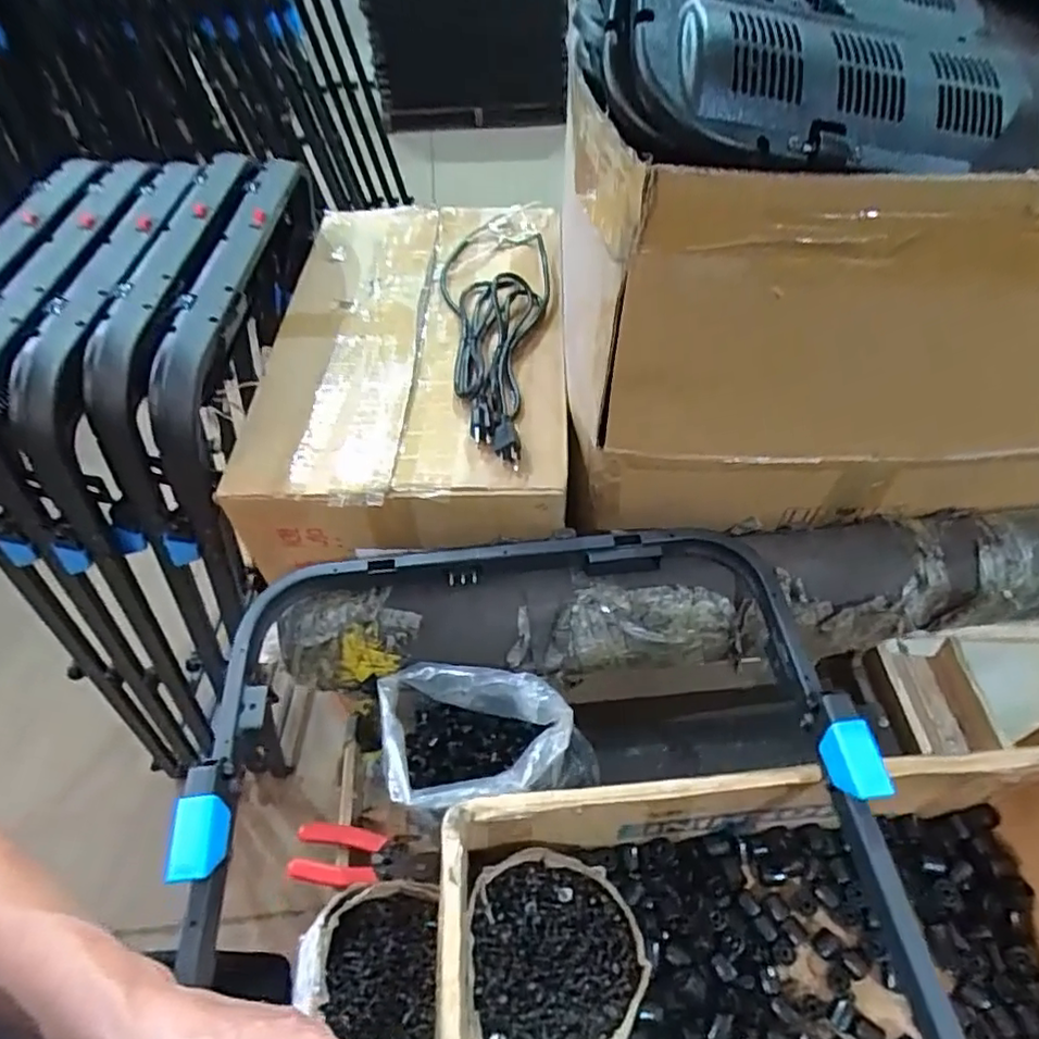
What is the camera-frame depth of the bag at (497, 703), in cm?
65.4
